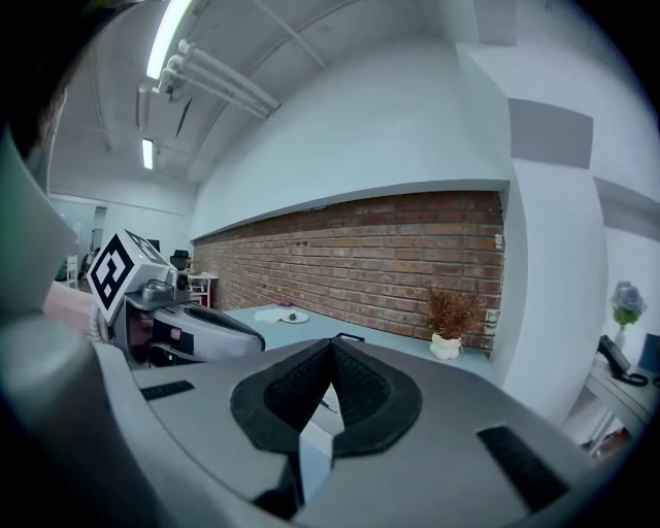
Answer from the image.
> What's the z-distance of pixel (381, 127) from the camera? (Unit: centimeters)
About 63.0 cm.
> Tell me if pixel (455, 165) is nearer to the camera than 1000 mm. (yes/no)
Yes
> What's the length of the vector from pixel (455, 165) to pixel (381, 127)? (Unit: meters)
Straight line: 0.429 m.
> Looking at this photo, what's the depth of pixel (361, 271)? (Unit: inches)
Estimated at 31.7 in.
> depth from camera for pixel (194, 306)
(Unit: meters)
Roughly 0.145 m.
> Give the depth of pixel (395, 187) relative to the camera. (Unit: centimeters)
61.3 cm, roughly.
